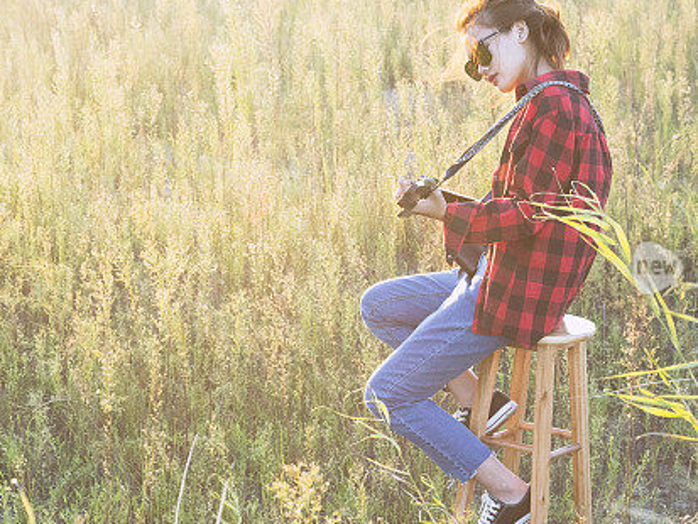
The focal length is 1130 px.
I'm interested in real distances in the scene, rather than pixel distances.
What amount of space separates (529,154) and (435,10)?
5116 mm

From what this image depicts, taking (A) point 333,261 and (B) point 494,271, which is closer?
(B) point 494,271

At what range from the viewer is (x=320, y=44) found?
21.3 ft

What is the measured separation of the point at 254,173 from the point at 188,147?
2.28 feet

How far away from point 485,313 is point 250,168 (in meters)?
2.26

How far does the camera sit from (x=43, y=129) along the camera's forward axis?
18.6 ft

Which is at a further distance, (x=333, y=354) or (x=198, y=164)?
(x=198, y=164)

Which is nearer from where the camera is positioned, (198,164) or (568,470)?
(568,470)

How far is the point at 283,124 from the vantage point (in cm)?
605

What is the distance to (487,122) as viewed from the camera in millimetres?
5695

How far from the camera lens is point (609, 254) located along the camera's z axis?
2.07 meters

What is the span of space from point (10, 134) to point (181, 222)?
1419 millimetres

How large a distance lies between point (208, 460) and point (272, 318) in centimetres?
62

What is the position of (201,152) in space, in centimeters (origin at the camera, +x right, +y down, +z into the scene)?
(-75, -56, 577)

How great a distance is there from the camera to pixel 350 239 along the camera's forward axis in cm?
461

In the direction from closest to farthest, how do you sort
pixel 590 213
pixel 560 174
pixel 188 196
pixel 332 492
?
pixel 590 213, pixel 560 174, pixel 332 492, pixel 188 196

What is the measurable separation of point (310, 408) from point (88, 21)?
4.66 metres

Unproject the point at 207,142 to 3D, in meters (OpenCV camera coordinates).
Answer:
(-0.74, -0.62, 5.86)

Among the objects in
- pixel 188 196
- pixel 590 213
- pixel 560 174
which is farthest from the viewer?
pixel 188 196

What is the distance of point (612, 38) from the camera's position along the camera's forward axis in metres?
7.12

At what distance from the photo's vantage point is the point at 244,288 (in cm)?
470

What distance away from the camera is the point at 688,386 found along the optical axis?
4.14 meters

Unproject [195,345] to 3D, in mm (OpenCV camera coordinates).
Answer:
(-567, 308, 4150)
